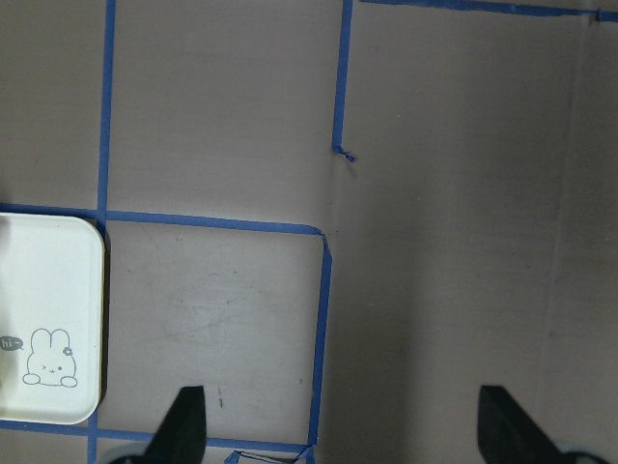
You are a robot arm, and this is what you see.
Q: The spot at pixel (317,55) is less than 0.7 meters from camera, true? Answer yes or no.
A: Yes
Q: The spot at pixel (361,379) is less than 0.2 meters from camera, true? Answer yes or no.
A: No
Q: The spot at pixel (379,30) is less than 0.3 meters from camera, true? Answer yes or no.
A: No
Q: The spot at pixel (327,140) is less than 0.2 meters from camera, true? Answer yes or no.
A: No
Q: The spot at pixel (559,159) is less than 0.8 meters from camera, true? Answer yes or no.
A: Yes
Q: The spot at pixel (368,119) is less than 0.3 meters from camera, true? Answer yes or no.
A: No
